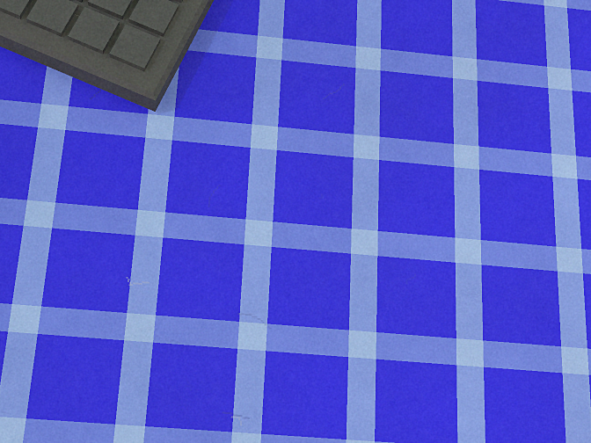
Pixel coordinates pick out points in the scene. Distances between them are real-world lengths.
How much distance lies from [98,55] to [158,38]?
0.087ft

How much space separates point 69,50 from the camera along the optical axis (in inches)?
18.99

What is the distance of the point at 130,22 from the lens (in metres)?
0.491

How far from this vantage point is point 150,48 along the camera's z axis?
0.484 metres

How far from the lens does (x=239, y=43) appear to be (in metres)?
0.510

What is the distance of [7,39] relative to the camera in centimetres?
48.5

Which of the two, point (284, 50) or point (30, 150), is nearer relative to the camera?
point (30, 150)

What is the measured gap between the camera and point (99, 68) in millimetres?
481

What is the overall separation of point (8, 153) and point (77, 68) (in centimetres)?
4.6

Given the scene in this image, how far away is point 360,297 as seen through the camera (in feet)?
1.546

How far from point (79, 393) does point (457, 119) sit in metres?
0.203

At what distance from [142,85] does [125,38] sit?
0.022 metres

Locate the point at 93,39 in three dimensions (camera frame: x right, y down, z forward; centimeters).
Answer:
(-8.5, -7.6, 48.2)

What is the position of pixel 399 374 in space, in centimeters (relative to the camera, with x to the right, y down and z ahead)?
(4.2, 6.2, 46.1)

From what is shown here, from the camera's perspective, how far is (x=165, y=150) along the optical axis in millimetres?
486

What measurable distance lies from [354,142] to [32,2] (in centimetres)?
15.0

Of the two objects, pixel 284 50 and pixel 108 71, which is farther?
pixel 284 50

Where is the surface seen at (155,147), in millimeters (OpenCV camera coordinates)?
(-59, -31, 486)

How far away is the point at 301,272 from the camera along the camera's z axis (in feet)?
1.550

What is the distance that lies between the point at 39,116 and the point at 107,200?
48mm
